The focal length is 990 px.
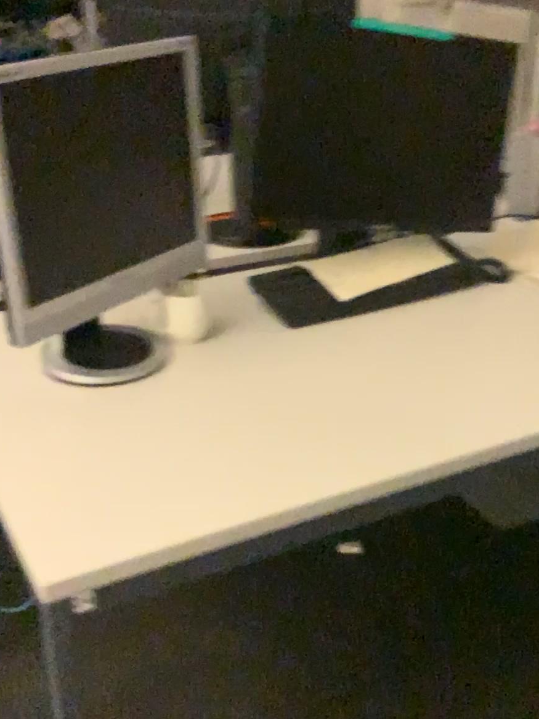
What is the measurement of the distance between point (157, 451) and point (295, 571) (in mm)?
1025

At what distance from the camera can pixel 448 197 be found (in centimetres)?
188

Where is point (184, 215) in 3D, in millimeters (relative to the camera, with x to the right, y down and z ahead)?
(-139, -238, 1639)

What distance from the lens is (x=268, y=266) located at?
179 centimetres

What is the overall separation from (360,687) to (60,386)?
0.89 m

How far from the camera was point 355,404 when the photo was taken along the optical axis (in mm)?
1473

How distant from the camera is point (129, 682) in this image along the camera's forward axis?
1948mm

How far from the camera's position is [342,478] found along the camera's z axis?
130 cm

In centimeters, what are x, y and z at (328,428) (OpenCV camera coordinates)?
(8, 10, 141)

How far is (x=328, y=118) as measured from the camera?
172 centimetres

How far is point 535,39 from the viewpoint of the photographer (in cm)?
224

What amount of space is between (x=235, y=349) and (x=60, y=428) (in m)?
0.35

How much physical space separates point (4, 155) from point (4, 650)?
1.15m

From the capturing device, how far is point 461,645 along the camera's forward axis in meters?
2.05

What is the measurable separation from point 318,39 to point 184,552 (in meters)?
0.94

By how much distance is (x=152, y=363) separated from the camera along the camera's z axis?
5.23 ft

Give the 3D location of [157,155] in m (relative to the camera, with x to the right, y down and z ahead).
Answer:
(-0.18, -0.32, 1.55)

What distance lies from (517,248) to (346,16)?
601mm
